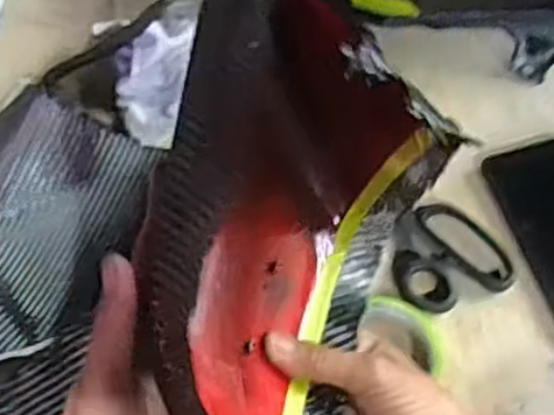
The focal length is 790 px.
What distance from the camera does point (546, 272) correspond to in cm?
59.0

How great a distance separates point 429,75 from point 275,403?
0.378m

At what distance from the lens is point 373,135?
0.453 metres

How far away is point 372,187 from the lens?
44.1 centimetres

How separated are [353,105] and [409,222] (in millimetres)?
186

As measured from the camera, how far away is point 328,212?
1.506 ft

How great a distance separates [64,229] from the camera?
1.966 feet

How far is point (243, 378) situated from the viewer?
0.394 m

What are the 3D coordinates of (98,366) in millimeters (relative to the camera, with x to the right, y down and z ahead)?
(-73, 65, 322)

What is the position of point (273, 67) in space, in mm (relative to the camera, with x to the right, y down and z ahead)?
(-2, -72, 418)

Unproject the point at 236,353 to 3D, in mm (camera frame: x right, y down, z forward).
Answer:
(-20, 74, 395)

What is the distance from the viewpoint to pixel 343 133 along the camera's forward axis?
17.89 inches

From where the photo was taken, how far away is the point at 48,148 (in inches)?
24.28

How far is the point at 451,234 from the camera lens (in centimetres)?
60.6
